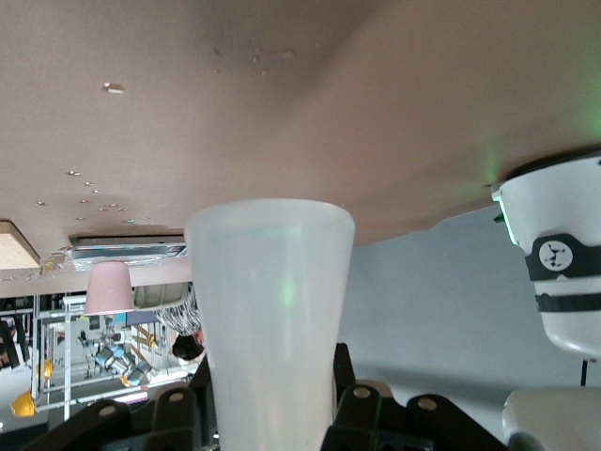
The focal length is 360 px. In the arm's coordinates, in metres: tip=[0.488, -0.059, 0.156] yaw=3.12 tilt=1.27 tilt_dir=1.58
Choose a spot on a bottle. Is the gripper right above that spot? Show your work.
Bottle: pixel (271, 320)
Going straight down, the gripper lands at: (252, 48)
Gap right in the image ~ 0.003 m
Gap up in the image ~ 0.049 m (measured in the arm's xy plane; from this camera angle, the point appears below the landing spot)
Image right, in the arm's axes = (cos(yaw), sin(yaw)) = (cos(3.12), sin(3.12)) = (-1.000, 0.022)
Image up, in the arm's axes = (-sin(yaw), cos(yaw)) = (-0.022, -1.000)
Move = gap right * image right + gap up * image up = 0.003 * (-1.000, 0.022) + 0.049 * (-0.022, -1.000) = (-0.004, -0.049) m
Target = tip + move = (0.488, -0.059) + (-0.004, -0.049) = (0.484, -0.108) m
Length of the move = sqrt((-0.004)**2 + (-0.049)**2) = 0.049 m
Lined up (within 0.02 m)? 0.049 >= 0.02, so no
